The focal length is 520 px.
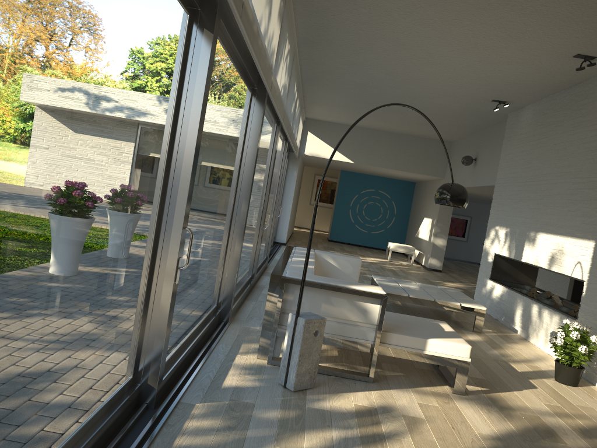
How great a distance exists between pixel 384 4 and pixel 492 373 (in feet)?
11.1

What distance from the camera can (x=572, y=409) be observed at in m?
3.90

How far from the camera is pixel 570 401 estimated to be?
4.09 metres

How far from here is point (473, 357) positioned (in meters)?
4.91

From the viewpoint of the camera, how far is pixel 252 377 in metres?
3.43

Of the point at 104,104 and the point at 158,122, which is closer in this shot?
the point at 104,104

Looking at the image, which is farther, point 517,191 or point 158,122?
point 517,191

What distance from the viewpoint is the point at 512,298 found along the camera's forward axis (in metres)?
6.76

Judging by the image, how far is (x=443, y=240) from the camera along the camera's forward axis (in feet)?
40.0

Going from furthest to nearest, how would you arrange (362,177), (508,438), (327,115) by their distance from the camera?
(362,177) → (327,115) → (508,438)

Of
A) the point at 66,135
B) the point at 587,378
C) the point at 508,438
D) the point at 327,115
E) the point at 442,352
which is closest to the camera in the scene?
the point at 66,135

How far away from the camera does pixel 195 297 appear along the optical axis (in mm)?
3610

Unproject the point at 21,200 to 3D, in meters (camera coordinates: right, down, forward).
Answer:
(-0.76, -0.04, 1.42)

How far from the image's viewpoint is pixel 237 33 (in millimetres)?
3285

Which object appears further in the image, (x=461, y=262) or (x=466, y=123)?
(x=461, y=262)

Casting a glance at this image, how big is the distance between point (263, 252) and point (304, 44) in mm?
3125

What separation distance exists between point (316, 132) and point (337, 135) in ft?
1.58

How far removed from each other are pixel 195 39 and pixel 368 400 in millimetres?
2440

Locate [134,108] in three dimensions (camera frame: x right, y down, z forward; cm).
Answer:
(-67, -45, 213)

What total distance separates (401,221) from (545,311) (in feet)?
32.3

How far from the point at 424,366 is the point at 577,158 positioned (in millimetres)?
3070

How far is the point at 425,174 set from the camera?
12.1 m

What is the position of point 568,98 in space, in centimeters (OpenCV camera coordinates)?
(321, -141, 615)
